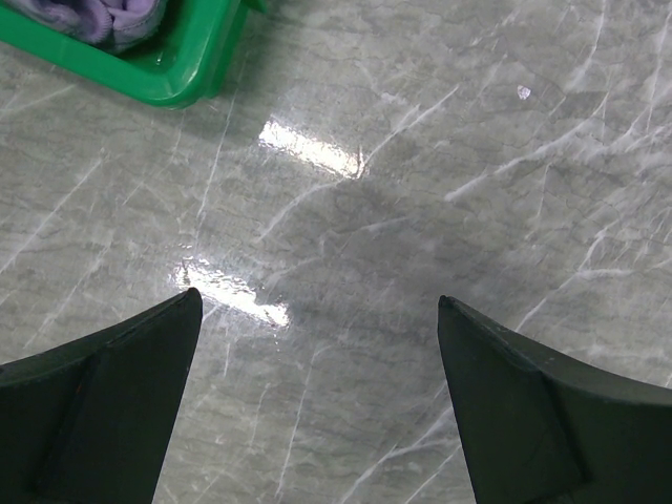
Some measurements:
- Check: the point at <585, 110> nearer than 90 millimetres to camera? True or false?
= false
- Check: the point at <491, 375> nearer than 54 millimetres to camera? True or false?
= false
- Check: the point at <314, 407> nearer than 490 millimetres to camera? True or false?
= true
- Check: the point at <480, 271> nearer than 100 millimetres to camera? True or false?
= false
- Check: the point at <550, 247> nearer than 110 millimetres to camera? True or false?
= false
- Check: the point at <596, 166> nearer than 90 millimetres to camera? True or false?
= false
